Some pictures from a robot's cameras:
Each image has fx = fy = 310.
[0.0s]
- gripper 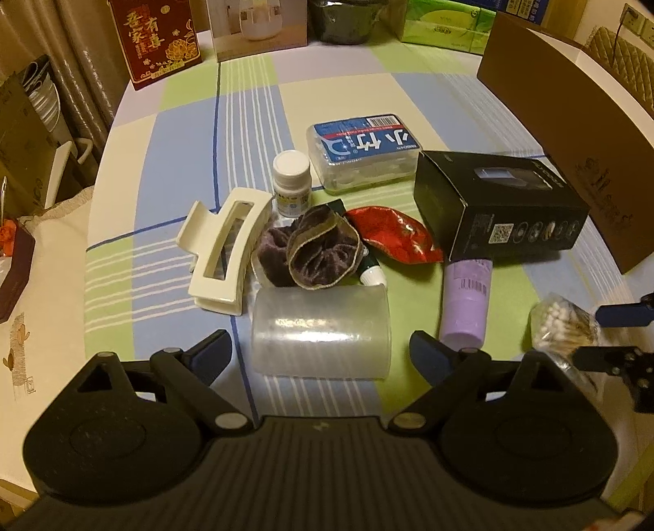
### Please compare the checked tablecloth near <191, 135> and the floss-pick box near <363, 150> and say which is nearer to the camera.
the floss-pick box

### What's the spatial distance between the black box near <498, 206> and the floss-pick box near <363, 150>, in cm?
10.7 cm

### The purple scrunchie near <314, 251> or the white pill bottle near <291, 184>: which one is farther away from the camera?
the white pill bottle

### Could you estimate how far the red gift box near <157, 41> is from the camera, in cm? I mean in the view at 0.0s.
27.5 cm

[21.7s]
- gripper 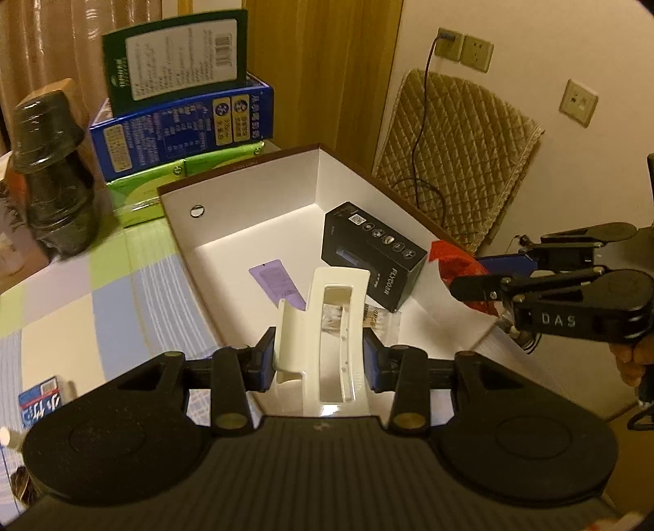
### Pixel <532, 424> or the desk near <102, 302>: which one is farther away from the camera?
the desk near <102, 302>

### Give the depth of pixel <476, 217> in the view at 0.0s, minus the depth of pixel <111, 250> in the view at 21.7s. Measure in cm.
-24.0 cm

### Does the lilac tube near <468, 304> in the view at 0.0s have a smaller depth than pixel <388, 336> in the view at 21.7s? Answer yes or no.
yes

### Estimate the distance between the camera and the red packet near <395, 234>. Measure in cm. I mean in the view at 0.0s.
18.5 cm

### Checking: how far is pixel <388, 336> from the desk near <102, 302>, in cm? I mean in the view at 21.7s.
38.1 cm

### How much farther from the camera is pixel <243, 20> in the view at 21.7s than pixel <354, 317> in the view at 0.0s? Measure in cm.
14.9 cm

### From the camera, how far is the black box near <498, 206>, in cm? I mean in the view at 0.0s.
15.9 cm

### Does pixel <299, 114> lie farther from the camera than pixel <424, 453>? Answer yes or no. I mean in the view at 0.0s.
yes

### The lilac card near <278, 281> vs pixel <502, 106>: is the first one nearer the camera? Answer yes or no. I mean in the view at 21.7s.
yes

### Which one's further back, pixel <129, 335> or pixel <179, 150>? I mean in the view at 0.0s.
pixel <179, 150>

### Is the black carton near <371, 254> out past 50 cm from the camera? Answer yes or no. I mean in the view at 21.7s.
no

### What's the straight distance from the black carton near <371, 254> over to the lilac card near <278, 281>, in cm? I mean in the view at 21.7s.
12.5 cm

